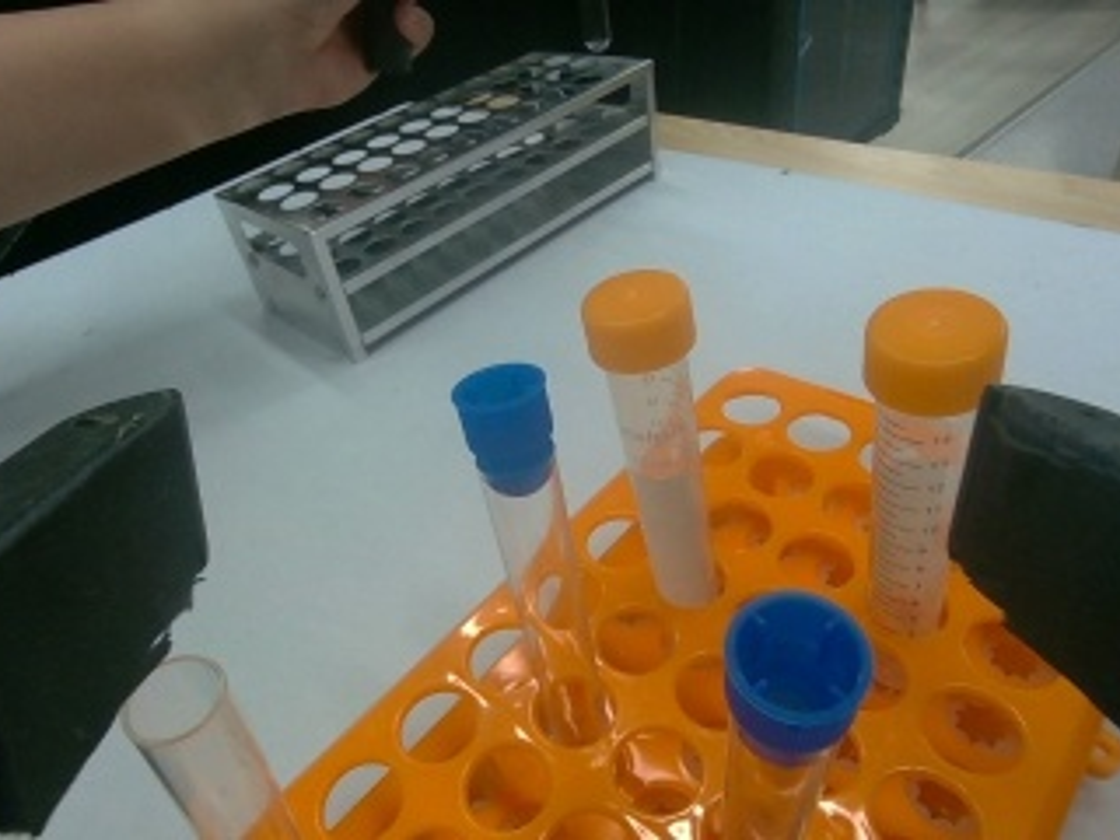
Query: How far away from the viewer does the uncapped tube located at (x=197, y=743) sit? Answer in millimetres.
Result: Approximately 108 millimetres.
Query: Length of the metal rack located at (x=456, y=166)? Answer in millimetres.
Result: 264 millimetres, roughly.
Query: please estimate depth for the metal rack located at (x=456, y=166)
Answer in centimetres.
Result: 38.3 centimetres from the camera.
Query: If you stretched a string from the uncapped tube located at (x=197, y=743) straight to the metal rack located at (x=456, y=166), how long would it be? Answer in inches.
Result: That's roughly 12.8 inches.
